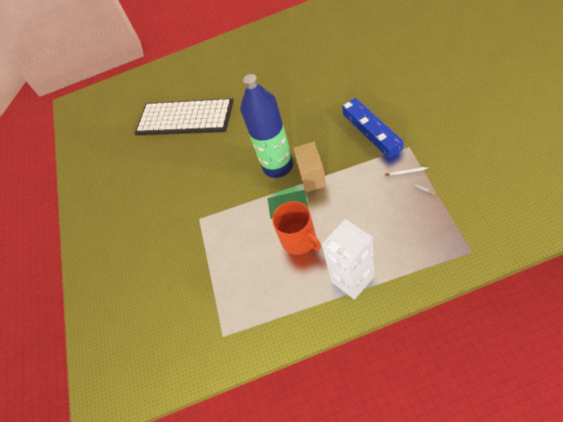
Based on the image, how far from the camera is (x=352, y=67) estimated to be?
139.8cm

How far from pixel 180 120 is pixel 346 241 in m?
0.764

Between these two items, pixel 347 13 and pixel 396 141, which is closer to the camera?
pixel 396 141

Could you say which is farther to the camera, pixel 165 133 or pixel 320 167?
pixel 165 133

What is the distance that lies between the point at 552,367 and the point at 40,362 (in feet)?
7.076

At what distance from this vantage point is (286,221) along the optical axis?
3.634ft

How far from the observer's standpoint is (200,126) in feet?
4.479

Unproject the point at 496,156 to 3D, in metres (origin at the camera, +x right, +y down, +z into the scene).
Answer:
(0.537, -0.135, 1.127)

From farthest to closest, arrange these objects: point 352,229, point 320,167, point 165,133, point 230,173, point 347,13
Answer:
point 347,13 > point 165,133 > point 230,173 > point 320,167 > point 352,229

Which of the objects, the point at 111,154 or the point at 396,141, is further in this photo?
the point at 111,154

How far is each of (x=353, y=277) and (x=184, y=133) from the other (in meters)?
0.746

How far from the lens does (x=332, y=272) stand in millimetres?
965

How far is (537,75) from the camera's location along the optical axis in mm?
1240

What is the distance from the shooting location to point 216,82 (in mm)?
1484

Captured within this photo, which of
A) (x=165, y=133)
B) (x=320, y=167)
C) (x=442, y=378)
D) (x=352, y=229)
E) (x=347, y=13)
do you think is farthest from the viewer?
(x=442, y=378)

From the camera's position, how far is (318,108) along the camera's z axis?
133.3cm

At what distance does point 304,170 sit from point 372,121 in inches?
10.04

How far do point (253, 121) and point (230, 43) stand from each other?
0.666 metres

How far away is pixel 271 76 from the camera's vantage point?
144.8cm

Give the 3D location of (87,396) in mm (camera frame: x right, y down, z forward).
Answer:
(-432, 412, 1003)

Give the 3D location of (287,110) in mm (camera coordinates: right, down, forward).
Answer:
(17, -302, 1353)

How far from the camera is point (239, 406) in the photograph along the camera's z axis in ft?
5.920

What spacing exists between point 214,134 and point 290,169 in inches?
11.32
